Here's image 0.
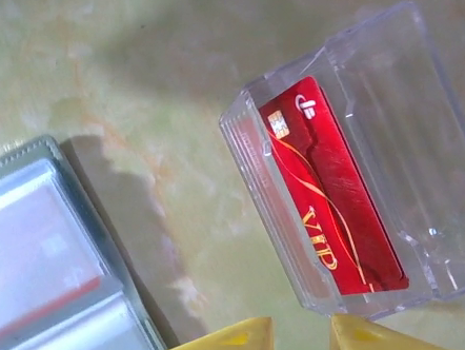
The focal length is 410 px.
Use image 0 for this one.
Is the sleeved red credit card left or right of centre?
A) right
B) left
A
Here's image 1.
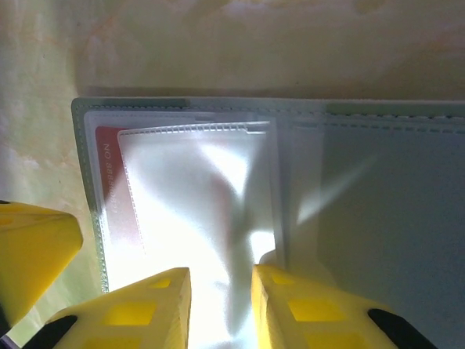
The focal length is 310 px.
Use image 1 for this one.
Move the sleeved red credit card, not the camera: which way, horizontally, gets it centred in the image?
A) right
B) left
A
